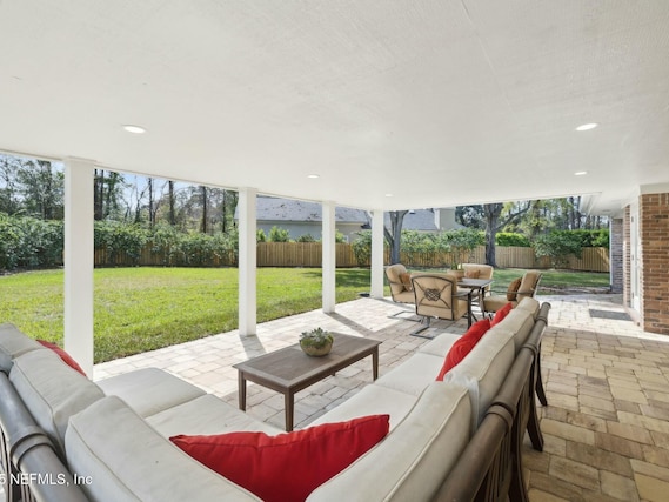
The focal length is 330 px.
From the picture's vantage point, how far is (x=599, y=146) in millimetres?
2985

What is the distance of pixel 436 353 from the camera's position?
9.39ft

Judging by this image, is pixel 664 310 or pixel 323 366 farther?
pixel 664 310

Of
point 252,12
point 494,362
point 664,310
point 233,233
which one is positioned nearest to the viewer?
point 252,12

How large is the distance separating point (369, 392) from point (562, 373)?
9.12 feet

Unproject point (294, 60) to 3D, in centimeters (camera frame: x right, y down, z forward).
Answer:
(-19, -89, 157)

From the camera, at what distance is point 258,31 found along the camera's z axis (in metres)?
1.35

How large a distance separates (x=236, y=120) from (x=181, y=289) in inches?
316

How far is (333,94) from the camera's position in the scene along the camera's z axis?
75.7 inches

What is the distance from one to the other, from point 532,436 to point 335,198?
196 inches

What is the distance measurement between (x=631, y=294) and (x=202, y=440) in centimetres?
848

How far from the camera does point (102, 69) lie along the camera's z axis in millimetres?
1622

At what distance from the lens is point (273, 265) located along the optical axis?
15.1m

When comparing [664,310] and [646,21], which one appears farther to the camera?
[664,310]

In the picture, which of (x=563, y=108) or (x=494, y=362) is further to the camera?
(x=563, y=108)

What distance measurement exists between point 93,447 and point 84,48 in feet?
5.11

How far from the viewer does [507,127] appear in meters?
2.49

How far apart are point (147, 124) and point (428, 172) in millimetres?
2992

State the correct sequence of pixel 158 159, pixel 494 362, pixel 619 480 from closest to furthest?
pixel 494 362
pixel 619 480
pixel 158 159

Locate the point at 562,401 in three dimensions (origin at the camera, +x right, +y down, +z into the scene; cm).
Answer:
(208, 138, 303)

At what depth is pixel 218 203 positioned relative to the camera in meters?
19.0

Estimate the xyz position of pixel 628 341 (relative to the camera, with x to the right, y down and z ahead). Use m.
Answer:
(4.20, 1.29, 4.72)

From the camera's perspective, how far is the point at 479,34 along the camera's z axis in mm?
1375
